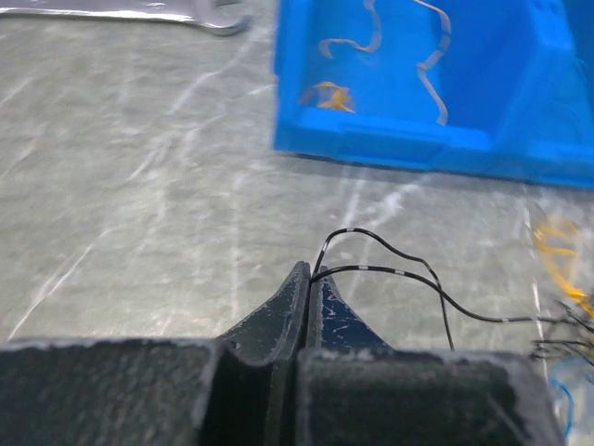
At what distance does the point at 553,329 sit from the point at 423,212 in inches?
4.91

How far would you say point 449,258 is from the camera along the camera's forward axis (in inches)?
11.01

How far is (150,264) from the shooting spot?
9.95 inches

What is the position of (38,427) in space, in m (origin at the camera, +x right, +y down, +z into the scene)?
(-0.019, 0.015, 0.031)

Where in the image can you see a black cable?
(385, 269)

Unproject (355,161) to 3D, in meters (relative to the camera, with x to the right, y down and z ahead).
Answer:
(0.040, -0.042, 0.271)

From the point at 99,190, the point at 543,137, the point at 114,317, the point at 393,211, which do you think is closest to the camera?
the point at 114,317

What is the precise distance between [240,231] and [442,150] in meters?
0.142

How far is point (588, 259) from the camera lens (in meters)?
0.295

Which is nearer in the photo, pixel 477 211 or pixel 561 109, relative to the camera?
pixel 477 211

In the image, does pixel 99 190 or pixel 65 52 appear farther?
pixel 65 52

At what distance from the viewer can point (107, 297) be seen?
243 mm

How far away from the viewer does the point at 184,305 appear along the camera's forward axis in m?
0.246

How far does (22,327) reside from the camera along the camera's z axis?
0.761 feet

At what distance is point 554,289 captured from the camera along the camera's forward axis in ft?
0.923

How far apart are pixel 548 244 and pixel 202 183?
263mm

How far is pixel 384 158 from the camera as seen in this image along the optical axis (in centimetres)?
26.7

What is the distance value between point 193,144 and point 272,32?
0.406 feet
